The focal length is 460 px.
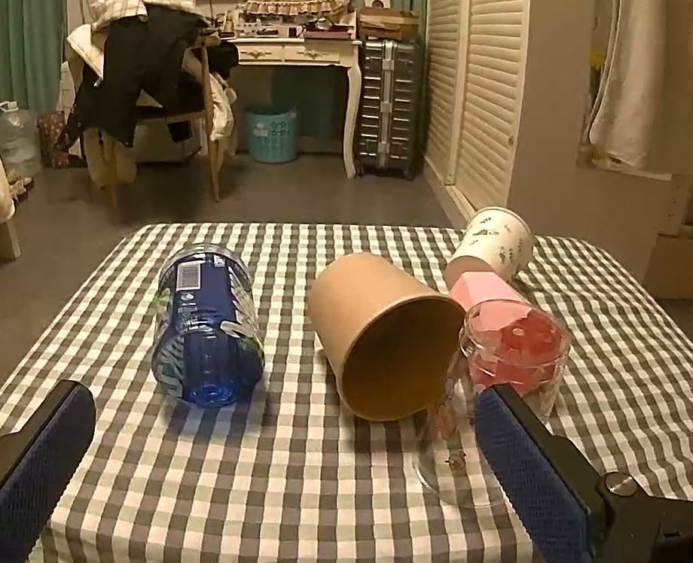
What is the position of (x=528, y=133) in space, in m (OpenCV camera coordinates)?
(0.491, -0.379, 1.118)

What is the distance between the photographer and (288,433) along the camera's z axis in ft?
0.859

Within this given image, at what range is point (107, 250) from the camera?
58.28 inches

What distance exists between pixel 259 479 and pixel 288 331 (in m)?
0.138

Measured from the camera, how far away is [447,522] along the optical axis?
21.3 centimetres

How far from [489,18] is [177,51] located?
109.4 centimetres

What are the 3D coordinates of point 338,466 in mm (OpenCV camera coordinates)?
(-2, 102, 243)

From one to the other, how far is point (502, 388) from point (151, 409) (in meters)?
0.230

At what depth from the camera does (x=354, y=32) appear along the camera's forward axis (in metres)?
2.079

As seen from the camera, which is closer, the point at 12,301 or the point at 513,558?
the point at 513,558

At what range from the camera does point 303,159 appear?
2.543 meters

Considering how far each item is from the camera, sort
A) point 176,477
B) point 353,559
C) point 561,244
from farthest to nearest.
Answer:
point 561,244
point 176,477
point 353,559

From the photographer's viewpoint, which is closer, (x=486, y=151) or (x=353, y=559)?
(x=353, y=559)

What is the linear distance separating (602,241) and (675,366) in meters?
1.103

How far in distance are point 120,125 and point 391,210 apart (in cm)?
114.9

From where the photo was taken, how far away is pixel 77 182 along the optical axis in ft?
6.765

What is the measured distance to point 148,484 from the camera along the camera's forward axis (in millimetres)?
216

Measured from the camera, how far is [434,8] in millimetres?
2086

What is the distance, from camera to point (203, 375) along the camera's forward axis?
257 mm

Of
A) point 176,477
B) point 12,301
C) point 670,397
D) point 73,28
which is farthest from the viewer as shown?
point 73,28

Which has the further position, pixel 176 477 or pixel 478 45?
pixel 478 45

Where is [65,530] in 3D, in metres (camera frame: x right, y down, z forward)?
(-0.138, 0.132, 0.181)

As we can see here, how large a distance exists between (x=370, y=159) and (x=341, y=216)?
0.552 metres
